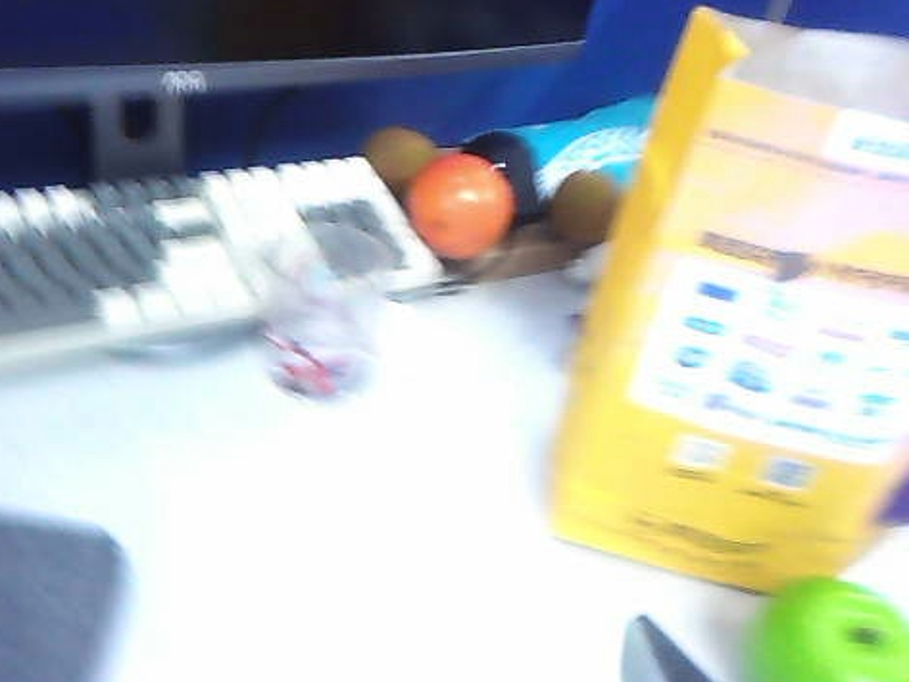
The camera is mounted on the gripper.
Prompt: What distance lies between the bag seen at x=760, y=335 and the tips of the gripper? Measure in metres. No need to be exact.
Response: 0.34 m

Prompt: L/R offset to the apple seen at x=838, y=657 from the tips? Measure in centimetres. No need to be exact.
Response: 21 cm to the right

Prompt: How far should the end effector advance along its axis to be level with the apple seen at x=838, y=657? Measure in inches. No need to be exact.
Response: 7 in

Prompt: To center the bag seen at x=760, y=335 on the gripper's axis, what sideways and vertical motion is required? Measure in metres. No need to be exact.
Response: 0.18 m to the right, 0.13 m down

